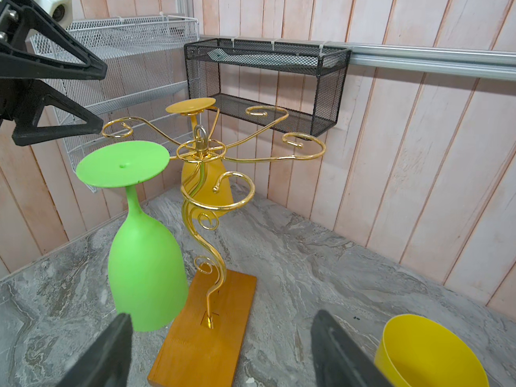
What horizontal-and-vertical displacement aligns the gripper with the yellow cup near (434, 369)? (Unit: mm) Return JSON. Use signs: + is right and up. -> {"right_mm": 235, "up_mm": -220}
Would a 250 mm advance of the TCP along its approach vector fall short of the yellow cup near (434, 369)? Return JSON. -> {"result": false}
